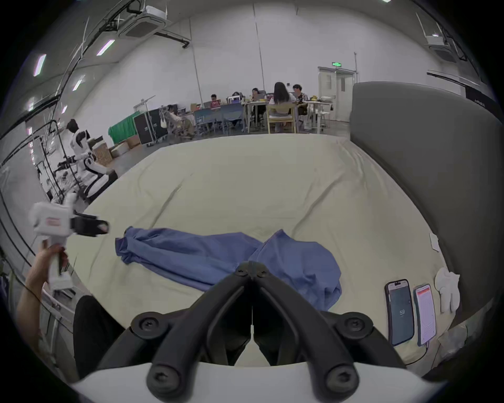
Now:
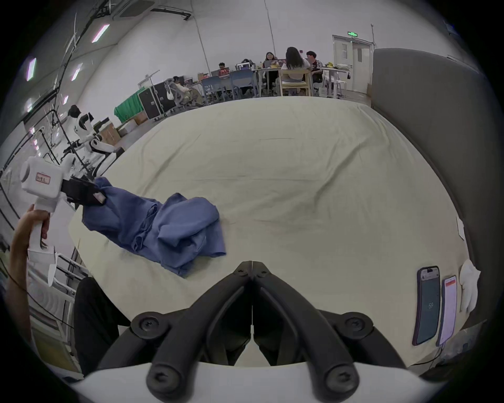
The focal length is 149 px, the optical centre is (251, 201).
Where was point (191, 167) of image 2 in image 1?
[187, 203]
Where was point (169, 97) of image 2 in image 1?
[163, 126]
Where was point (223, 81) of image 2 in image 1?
[214, 113]
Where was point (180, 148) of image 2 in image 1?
[176, 183]
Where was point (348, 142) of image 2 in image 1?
[325, 180]
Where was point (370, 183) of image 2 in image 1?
[341, 216]
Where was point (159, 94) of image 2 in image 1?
[153, 120]
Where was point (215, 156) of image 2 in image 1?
[208, 194]
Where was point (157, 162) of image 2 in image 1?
[154, 194]
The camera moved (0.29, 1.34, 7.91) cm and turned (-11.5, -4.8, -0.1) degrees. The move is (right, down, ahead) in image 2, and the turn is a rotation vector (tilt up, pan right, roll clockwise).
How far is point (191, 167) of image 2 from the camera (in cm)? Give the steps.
Match in image 1: (187, 203)
Lens distortion: too large to triangulate
Depth by eye ≈ 48.5 cm
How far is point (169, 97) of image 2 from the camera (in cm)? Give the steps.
Match in image 1: (163, 126)
Lens distortion: too large to triangulate
Depth by eye ≈ 289.7 cm
